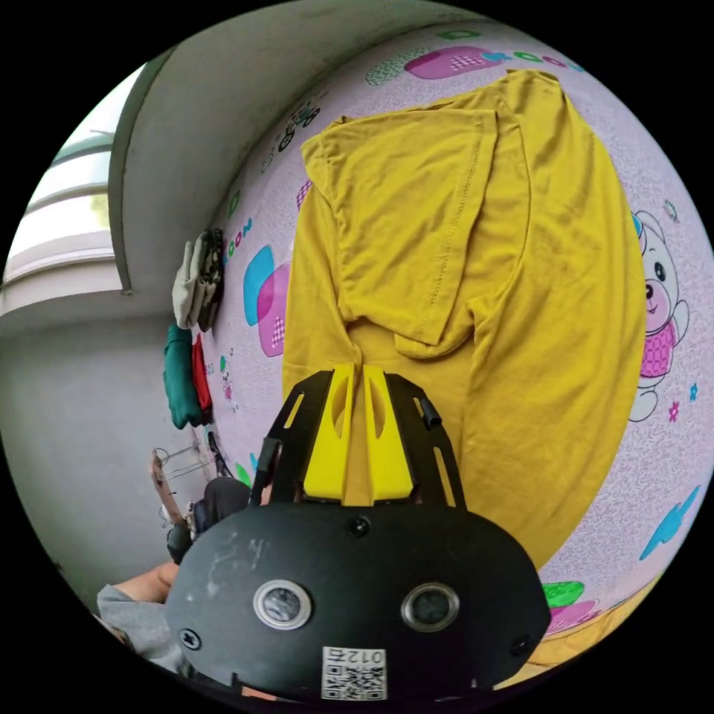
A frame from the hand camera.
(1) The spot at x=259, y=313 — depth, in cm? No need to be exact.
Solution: 33 centimetres
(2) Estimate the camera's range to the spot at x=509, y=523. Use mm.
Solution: 112 millimetres
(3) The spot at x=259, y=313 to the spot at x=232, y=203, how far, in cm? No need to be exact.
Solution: 46 centimetres
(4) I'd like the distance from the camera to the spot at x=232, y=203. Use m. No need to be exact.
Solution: 0.45 metres
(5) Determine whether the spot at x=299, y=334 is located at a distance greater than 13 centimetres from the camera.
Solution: Yes
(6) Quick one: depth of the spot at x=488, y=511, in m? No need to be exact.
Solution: 0.13 metres
